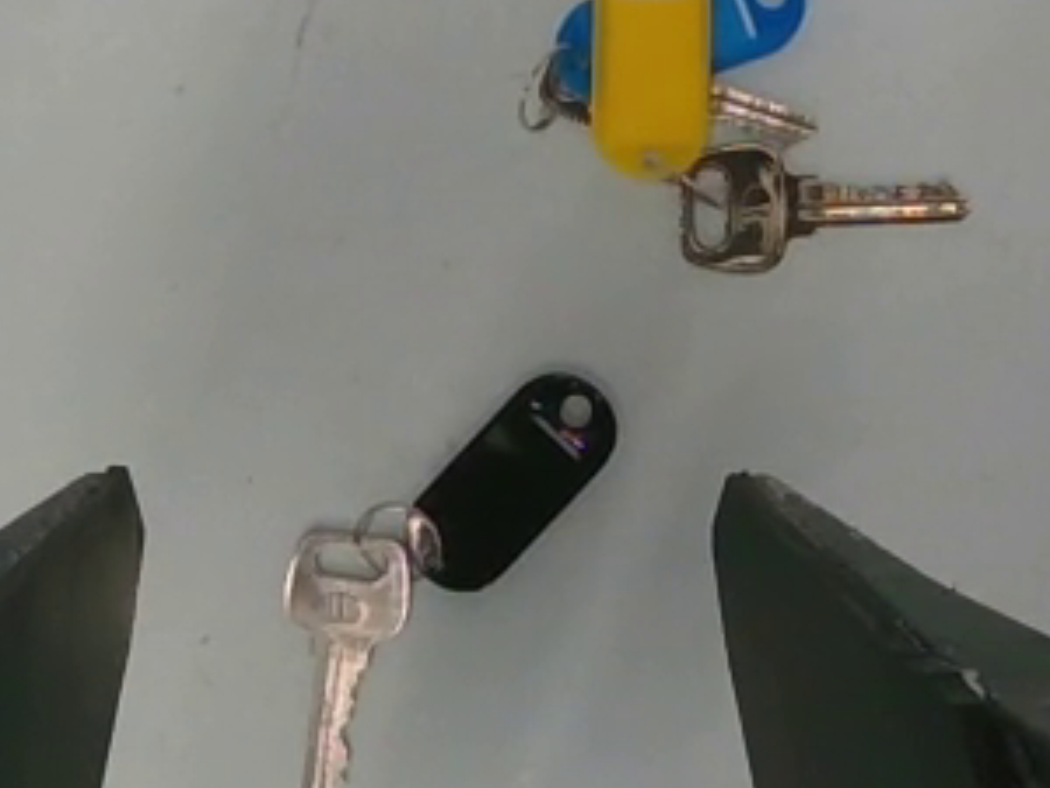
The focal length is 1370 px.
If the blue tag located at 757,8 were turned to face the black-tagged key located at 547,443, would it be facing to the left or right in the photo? Left.
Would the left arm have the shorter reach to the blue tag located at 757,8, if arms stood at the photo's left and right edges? No.
